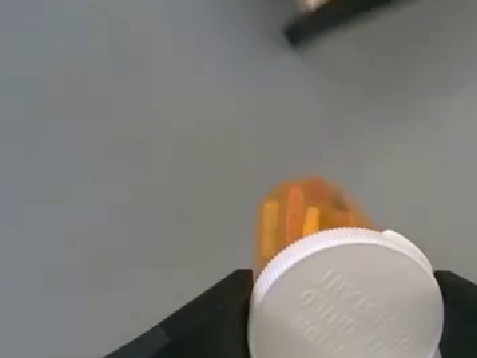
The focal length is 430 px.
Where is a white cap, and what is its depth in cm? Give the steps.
Location: (346, 301)
Edge pixels: (250, 320), (442, 320)
Size in the image = 442 − 250 = 192 px
Actual size ≈ 4.0 cm
Depth = focal length × actual size / size in the image = 430 × 4.0 / 192 = 9.0 cm
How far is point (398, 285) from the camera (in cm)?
8.8
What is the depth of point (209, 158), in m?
0.183
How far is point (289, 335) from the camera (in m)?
0.090
